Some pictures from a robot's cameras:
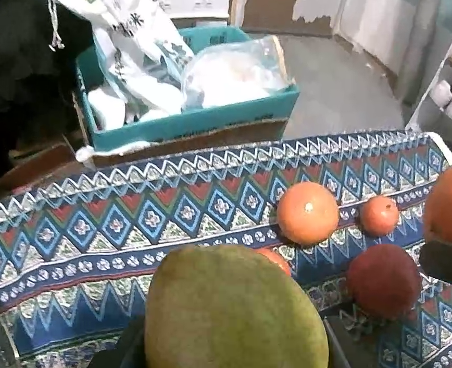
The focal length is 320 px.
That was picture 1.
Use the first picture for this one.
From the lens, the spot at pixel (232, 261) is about 8.8 centimeters away.
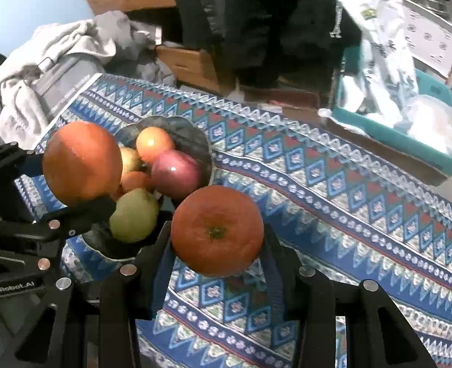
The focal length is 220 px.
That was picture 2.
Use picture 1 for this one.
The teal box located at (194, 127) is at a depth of 48.2 centimeters.
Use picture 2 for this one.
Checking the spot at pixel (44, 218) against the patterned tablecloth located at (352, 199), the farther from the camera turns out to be the patterned tablecloth located at (352, 199).
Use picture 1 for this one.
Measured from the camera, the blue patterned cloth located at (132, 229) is 29.5 centimeters away.
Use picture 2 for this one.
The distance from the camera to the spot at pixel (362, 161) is 28.4 centimeters.
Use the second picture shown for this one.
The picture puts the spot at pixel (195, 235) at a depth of 9.2 centimeters.
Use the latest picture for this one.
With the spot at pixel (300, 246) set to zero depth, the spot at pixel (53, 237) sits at -17.2 centimeters.
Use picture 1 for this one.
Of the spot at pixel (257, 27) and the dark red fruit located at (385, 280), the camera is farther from the spot at pixel (257, 27).
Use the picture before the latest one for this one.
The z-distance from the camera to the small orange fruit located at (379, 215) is 32.4 centimeters.
